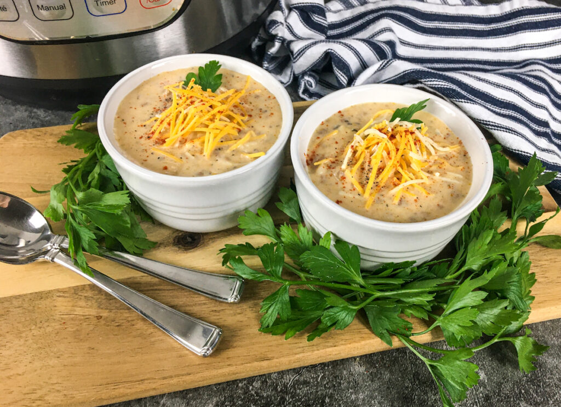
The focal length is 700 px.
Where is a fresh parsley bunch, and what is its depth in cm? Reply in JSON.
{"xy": [95, 199], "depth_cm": 41.5}
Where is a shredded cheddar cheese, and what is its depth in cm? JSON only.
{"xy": [202, 120], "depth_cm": 41.6}
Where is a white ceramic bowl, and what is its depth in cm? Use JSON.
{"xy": [378, 231], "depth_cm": 37.5}
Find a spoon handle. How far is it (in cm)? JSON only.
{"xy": [180, 276], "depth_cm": 40.8}
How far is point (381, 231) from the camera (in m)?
0.37
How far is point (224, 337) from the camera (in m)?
0.39
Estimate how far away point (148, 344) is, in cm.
38.8
